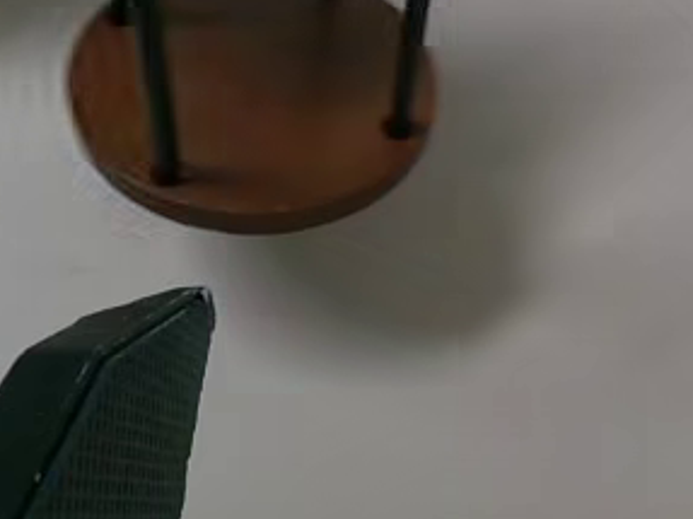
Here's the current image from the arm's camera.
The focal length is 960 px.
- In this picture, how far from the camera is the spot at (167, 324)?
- 91 millimetres
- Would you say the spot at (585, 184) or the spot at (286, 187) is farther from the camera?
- The spot at (585, 184)
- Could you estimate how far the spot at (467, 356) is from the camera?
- 290 millimetres
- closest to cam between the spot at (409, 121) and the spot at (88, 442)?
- The spot at (88, 442)
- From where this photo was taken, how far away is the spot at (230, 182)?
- 241 millimetres
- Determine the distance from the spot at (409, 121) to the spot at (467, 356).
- 77 millimetres
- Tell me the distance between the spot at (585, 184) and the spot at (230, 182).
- 139 millimetres
